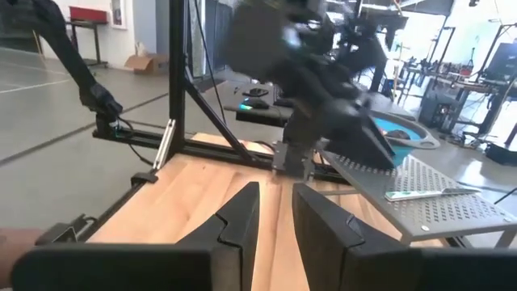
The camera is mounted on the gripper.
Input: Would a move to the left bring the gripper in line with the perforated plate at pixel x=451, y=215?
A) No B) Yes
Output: A)
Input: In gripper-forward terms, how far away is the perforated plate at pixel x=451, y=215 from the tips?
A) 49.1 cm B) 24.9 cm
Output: B)
